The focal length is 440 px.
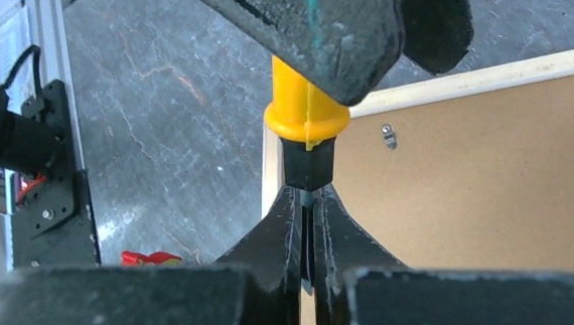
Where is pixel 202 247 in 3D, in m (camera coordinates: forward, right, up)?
(0.412, -0.077, -0.077)

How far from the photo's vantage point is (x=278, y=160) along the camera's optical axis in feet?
1.245

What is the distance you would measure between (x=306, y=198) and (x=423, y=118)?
0.250 m

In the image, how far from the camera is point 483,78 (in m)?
0.314

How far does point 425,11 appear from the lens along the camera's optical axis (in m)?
0.099

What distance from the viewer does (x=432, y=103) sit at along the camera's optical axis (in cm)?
33.9

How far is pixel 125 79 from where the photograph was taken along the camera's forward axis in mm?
530

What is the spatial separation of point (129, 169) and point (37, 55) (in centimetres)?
27.3

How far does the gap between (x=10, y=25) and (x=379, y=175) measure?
644 millimetres

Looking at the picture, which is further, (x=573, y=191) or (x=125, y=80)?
(x=125, y=80)

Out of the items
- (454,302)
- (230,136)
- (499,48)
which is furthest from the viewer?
(230,136)

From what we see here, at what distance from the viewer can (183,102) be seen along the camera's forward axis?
47.6cm

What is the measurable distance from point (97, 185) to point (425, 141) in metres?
0.362

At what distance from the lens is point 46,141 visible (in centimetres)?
51.3

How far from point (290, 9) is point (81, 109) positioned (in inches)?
21.69

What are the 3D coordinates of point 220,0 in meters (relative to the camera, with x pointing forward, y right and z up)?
(0.069, -0.011, 0.026)

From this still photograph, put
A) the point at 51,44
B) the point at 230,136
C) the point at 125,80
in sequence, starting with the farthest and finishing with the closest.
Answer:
the point at 51,44 > the point at 125,80 > the point at 230,136

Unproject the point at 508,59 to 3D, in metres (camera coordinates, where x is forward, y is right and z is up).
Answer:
(0.330, 0.175, 0.081)

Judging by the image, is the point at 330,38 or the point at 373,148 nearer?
the point at 330,38

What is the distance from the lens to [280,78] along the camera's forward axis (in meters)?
0.093

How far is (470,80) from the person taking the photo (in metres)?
0.319

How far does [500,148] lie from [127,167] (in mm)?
375

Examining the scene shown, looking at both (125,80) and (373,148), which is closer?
(373,148)
